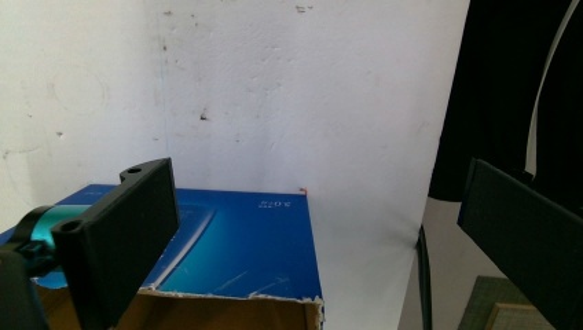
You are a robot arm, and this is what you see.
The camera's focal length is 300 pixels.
- Which has the larger depth value, the box @ (239,248) or the point at (311,46)? Tell me briefly.
- My answer is the point at (311,46).
- Give me the range from the camera to the point at (326,237). I need it in m. Tell me briefly.
- It's about 0.36 metres away.
- For this image, determine the depth of the point at (425,134). I need it in m. Tell me briefly.
- 0.33 metres from the camera.
- If I'm looking through this camera, how far away is the point at (110,139) in m? Tell me briefly.
- Close to 0.32 metres.
- Give me the range from the camera to the point at (294,191). I need it in m. Tell me briefly.
- About 0.34 metres.
- From this vantage point, how far off is the point at (406,26) in m? Tell me briefly.
- It's 0.29 metres away.
- So how far away from us is the point at (74,66) in this picture in m? Tell me briefly.
- Approximately 0.29 metres.
